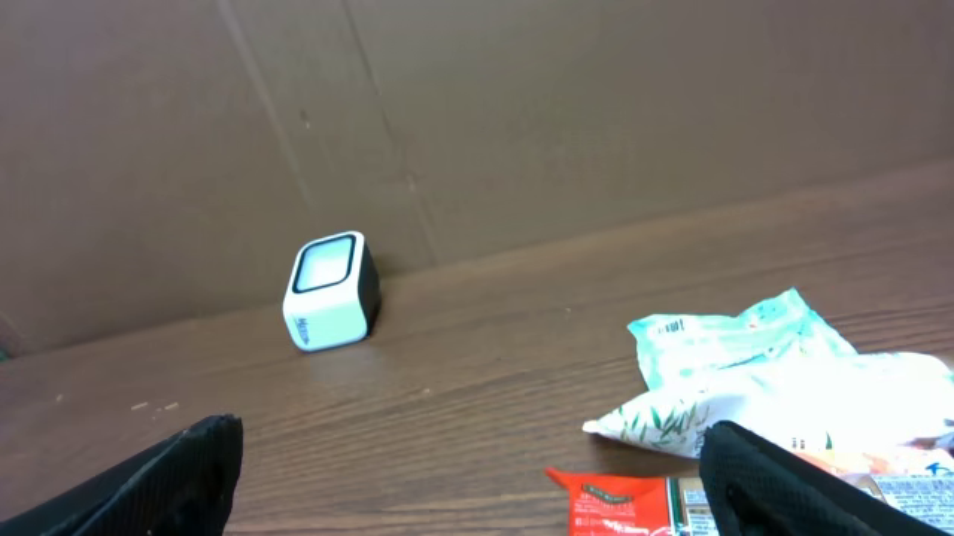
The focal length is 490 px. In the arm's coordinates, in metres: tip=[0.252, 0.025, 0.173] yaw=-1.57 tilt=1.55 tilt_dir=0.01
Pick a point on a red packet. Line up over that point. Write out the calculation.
Red packet: at (617, 503)
Where the gripper would land: below the picture
Gap right in the picture ≈ 0.030 m
Gap up in the picture ≈ 0.085 m
Picture right, in the arm's axes = (cos(yaw), sin(yaw)) = (cos(-1.57), sin(-1.57)) = (0.001, -1.000)
Picture up, in the arm's axes = (-sin(yaw), cos(yaw)) = (1.000, 0.001)
Move = gap right × picture right + gap up × picture up = 0.030 × (0.001, -1.000) + 0.085 × (1.000, 0.001) = (0.085, -0.030) m
Goal = tip + move = (0.252, 0.025) + (0.085, -0.030) = (0.337, -0.005) m
Length of the move = √(0.085² + (-0.030)²) = 0.090 m
Lined up before the move (within 0.02 m)? 0.090 ≥ 0.02, so no
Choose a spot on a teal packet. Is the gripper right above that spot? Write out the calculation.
Teal packet: at (690, 344)
Where the gripper would land: below the picture
Gap right in the picture ≈ 0.112 m
Gap up in the picture ≈ 0.212 m
Picture right, in the arm's axes = (cos(yaw), sin(yaw)) = (cos(-1.57), sin(-1.57)) = (0.001, -1.000)
Picture up, in the arm's axes = (-sin(yaw), cos(yaw)) = (1.000, 0.001)
Move = gap right × picture right + gap up × picture up = 0.112 × (0.001, -1.000) + 0.212 × (1.000, 0.001) = (0.212, -0.112) m
Goal = tip + move = (0.252, 0.025) + (0.212, -0.112) = (0.464, -0.087) m
Length of the move = √(0.212² + (-0.112)²) = 0.240 m
Lined up (within 0.02 m)? 0.240 ≥ 0.02, so no
